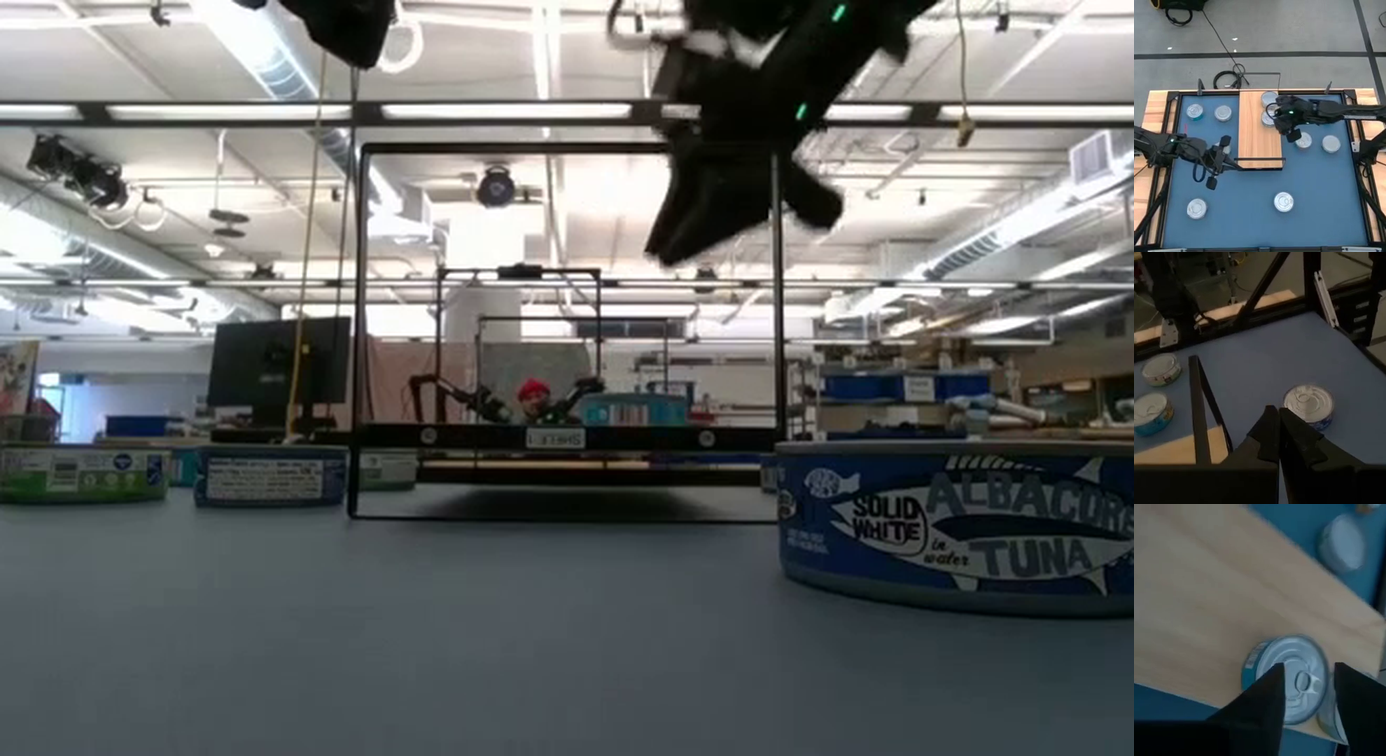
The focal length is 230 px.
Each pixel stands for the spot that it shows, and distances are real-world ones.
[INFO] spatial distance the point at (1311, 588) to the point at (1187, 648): 160 mm.
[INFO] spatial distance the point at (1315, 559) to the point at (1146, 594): 241 mm.
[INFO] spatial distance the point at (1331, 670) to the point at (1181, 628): 179 mm.
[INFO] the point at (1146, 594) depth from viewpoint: 194 mm.
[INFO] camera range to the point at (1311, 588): 277 mm.
